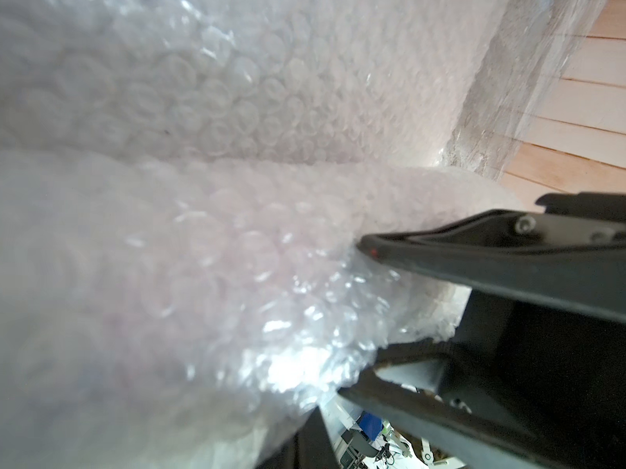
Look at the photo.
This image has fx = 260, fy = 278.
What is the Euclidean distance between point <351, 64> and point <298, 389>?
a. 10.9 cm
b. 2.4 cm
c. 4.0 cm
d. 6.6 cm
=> a
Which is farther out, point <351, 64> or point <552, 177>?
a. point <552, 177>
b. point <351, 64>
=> a
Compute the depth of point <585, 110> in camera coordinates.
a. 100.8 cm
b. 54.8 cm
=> b
